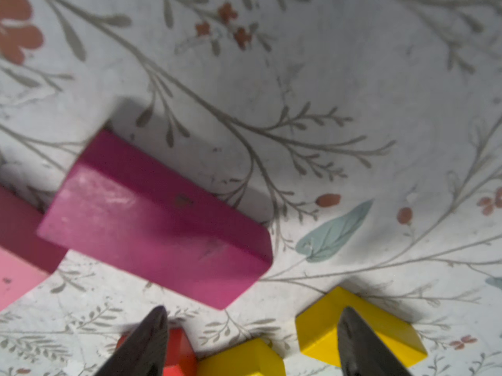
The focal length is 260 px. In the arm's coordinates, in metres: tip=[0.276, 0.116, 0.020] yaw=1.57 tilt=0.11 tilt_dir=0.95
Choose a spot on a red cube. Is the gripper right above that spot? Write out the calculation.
Red cube: at (180, 364)
Spot straight below the gripper: (254, 281)
Error right in the picture ≈ -0.033 m
Error up in the picture ≈ -0.033 m
Picture right, in the arm's axes = (cos(yaw), sin(yaw)) = (cos(1.57), sin(1.57)) = (0.001, 1.000)
Picture up, in the arm's axes = (-sin(yaw), cos(yaw)) = (-1.000, 0.001)
Move = error right × picture right + error up × picture up = -0.033 × (0.001, 1.000) + (-0.033) × (-1.000, 0.001) = (0.033, -0.033) m
Goal = tip + move = (0.276, 0.116) + (0.033, -0.033) = (0.309, 0.083) m
Distance to move = √(0.033² + (-0.033)²) = 0.047 m
Lined up (within 0.02 m)? 0.047 ≥ 0.02, so no
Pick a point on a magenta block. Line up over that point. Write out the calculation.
Magenta block: at (157, 222)
Spot straight below the gripper: (254, 281)
Error right in the picture ≈ -0.028 m
Error up in the picture ≈ 0.044 m
Picture right, in the arm's axes = (cos(yaw), sin(yaw)) = (cos(1.57), sin(1.57)) = (0.001, 1.000)
Picture up, in the arm's axes = (-sin(yaw), cos(yaw)) = (-1.000, 0.001)
Move = error right × picture right + error up × picture up = -0.028 × (0.001, 1.000) + 0.044 × (-1.000, 0.001) = (-0.044, -0.028) m
Goal = tip + move = (0.276, 0.116) + (-0.044, -0.028) = (0.232, 0.088) m
Distance to move = √((-0.044)² + (-0.028)²) = 0.052 m
Lined up already (within 0.02 m)? 0.052 ≥ 0.02, so no
